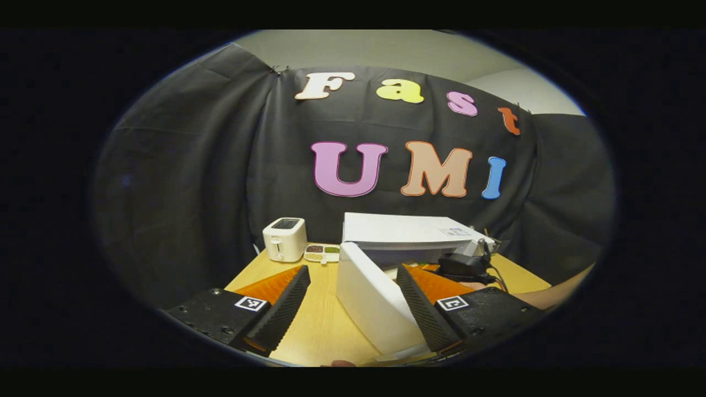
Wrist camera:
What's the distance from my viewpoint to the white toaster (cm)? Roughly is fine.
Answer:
54
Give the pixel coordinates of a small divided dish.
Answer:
(322,252)
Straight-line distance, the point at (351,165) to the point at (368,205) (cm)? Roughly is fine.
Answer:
21
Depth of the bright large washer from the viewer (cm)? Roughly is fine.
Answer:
no bright large washer visible
